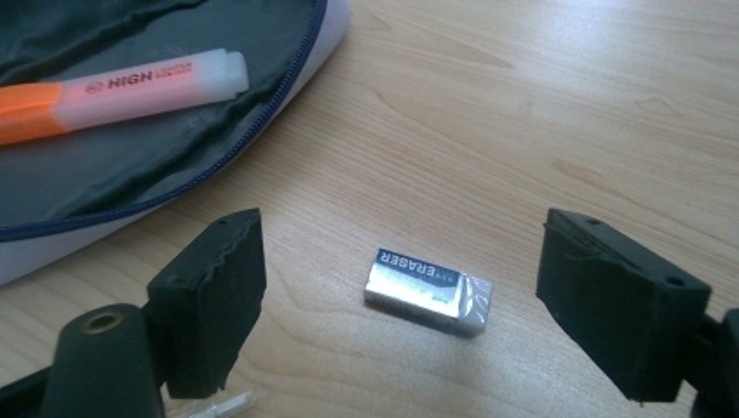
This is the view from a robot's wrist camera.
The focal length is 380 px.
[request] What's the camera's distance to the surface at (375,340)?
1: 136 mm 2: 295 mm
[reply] 1
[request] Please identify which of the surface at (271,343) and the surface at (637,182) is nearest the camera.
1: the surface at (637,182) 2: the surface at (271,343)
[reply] 2
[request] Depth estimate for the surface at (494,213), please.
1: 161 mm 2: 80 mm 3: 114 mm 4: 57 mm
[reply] 1
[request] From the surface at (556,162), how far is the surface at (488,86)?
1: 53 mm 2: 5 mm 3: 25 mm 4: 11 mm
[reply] 1
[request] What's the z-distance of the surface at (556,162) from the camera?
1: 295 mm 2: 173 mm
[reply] 2
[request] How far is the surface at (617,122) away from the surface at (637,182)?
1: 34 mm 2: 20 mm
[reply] 1
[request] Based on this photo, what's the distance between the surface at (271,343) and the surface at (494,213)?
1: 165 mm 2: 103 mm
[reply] 2
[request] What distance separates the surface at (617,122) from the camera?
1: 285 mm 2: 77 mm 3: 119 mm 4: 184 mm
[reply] 4
